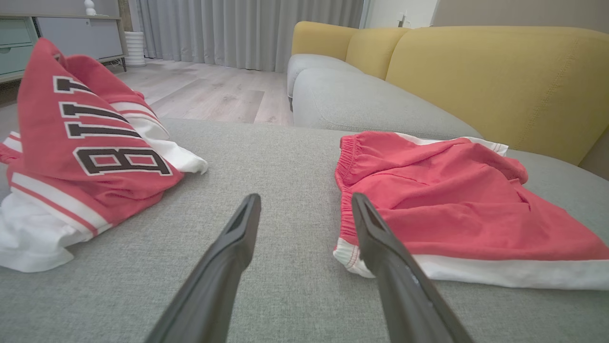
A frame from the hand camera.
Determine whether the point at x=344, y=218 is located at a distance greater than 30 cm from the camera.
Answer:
no
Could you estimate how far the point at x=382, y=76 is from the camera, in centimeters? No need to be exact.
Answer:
168
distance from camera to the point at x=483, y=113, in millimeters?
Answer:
797
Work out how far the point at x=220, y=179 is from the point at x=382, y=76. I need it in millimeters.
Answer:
1739
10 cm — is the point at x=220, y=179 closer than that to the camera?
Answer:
no
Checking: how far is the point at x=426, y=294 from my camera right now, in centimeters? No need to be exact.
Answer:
6
